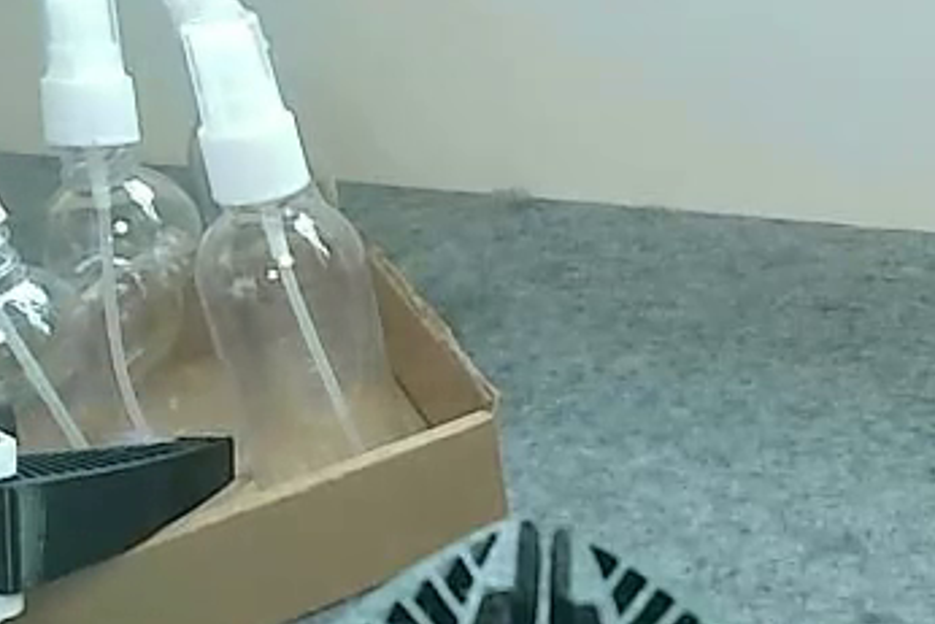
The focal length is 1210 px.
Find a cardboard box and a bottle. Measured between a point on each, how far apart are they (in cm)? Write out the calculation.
Cardboard box: at (260, 557), depth ≈ 29.4 cm
Bottle: at (122, 228), depth ≈ 32.3 cm
Difference in the image plane ≈ 9.3 cm
Depth difference = 32.3 − 29.4 = 2.9 cm
Total distance = √(difference in the image plane² + depth difference²) = √(9.3² + 2.9²) = 9.7 cm
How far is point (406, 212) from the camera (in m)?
0.523
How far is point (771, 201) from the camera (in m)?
0.485
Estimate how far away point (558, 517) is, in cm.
33.6
